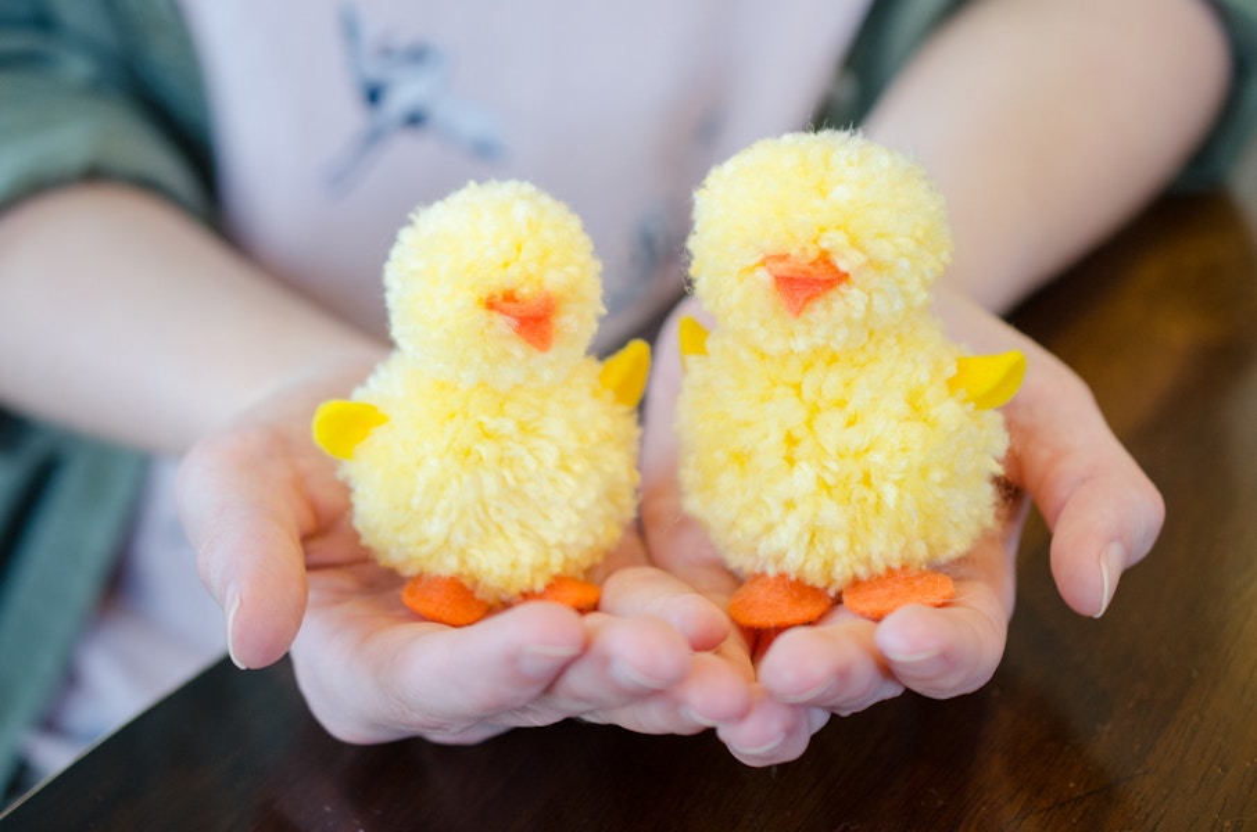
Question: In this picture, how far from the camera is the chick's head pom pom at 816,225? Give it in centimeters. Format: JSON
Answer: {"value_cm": 26.2}

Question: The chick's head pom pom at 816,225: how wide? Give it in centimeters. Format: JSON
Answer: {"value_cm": 4.8}

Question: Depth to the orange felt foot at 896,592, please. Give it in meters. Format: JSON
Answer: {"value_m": 0.274}

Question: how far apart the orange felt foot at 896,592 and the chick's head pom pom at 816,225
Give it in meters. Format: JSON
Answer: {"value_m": 0.071}

